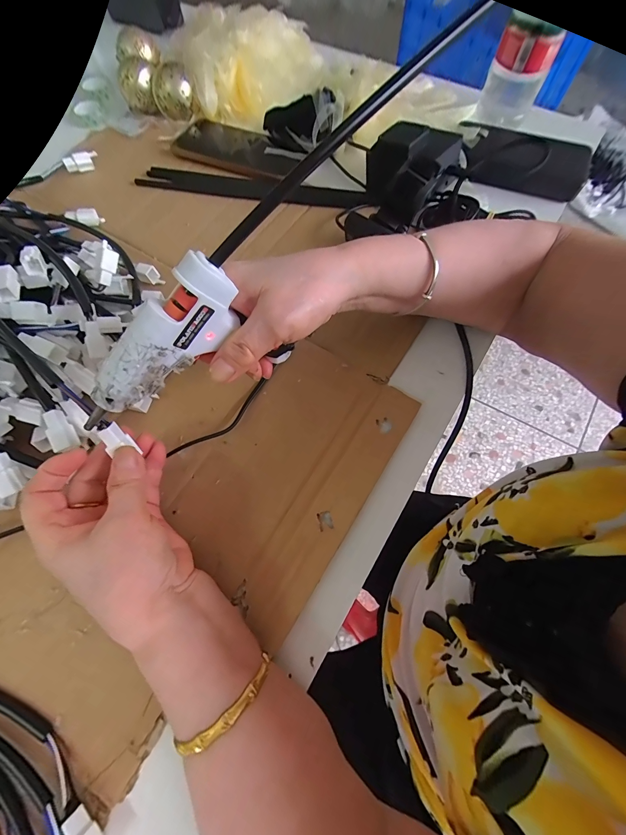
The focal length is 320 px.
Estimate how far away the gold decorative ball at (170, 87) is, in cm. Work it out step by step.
Endpoints: (172, 61), (172, 120)
Real size ≈ 7.7 cm
Size in pixels = 120 − 61 = 59 px
Distance = focal length × real size / size in pixels = 320 × 7.7 / 59 = 41.8 cm
